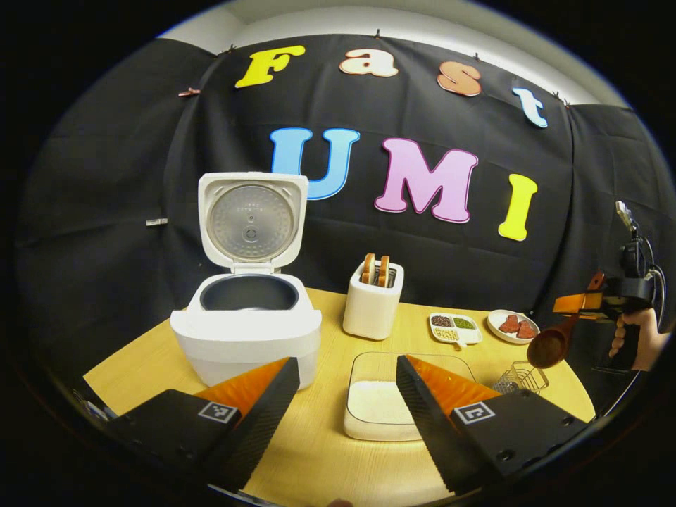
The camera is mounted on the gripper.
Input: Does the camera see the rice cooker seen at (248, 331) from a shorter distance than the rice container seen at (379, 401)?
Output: Yes.
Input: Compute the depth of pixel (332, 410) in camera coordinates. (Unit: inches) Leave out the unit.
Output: 11.8
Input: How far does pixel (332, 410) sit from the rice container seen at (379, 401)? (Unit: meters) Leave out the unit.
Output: 0.085
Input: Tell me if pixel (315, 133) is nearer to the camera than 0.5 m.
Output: No.
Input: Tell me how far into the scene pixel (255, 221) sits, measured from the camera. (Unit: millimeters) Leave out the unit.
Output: 475
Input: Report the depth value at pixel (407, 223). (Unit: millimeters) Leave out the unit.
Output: 734
